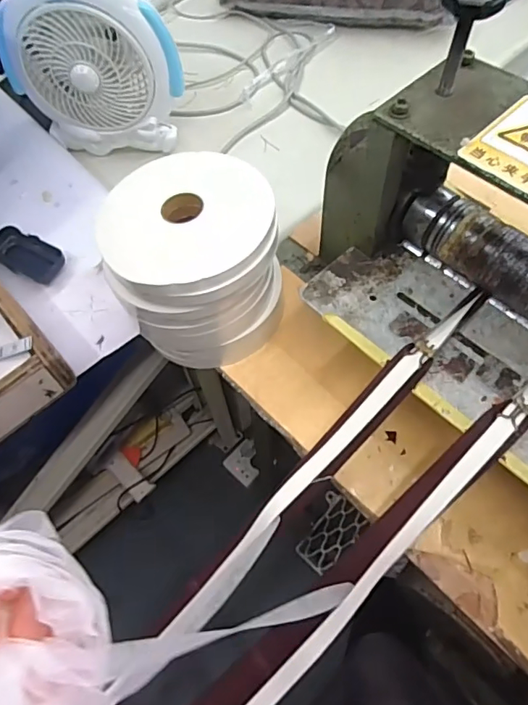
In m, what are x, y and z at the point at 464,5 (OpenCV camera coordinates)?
(0.132, -0.229, 0.332)

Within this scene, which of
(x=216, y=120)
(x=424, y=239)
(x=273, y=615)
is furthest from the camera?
(x=216, y=120)

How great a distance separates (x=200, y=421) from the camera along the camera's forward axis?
1134 mm

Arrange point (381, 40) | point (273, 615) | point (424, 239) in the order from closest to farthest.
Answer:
point (273, 615) → point (424, 239) → point (381, 40)

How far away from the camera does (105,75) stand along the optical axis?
0.691m

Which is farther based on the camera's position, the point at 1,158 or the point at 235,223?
the point at 1,158

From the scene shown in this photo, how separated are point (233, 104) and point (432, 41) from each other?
1.320 ft

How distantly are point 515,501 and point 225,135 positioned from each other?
684 millimetres

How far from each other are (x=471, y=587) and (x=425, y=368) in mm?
196

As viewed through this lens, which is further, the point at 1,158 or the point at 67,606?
the point at 1,158

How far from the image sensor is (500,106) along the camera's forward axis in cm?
38.4

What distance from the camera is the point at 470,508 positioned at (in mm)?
482

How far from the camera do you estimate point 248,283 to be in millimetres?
477

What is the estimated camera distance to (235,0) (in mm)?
989

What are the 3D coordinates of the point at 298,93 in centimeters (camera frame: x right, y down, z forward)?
(6.2, -45.9, 89.1)

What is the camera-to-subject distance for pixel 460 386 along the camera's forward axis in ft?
1.459

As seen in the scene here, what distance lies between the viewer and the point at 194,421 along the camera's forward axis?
1.133 m

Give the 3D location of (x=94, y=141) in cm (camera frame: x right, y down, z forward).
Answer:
(-27.2, -33.8, 79.9)

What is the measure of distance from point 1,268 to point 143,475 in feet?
1.790

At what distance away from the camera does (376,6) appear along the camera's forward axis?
0.929 metres

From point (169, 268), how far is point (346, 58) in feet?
2.401

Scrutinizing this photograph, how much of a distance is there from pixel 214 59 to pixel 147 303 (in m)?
0.699

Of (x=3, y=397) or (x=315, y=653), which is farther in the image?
(x=3, y=397)
